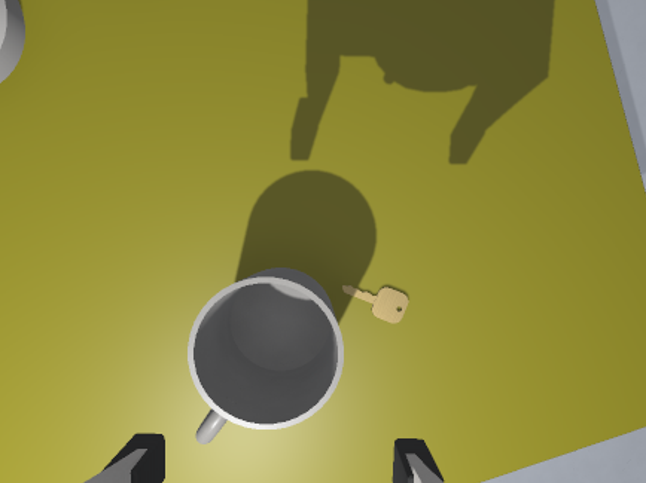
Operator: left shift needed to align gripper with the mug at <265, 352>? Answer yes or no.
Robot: Yes
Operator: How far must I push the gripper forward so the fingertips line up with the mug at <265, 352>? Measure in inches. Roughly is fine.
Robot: 7 inches in the pointing direction.
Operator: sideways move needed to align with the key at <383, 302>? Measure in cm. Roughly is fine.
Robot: Just about 6 centimetres to the right.
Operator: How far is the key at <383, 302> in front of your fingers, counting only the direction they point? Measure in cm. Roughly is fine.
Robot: Looks like 18 centimetres.
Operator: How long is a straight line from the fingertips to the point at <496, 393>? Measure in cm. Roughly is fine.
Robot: 24 centimetres away.
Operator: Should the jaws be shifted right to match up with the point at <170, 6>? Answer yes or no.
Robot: No
